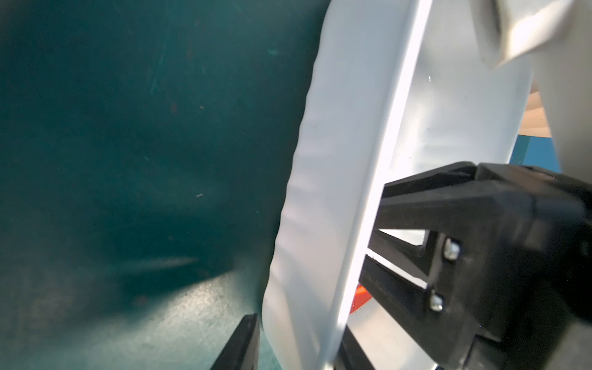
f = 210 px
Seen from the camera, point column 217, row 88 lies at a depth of nine centimetres.
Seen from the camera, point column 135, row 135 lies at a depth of eight centimetres.
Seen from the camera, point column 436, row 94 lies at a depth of sixteen centimetres.
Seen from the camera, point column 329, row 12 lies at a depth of ten centimetres.
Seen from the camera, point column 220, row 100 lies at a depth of nine centimetres.
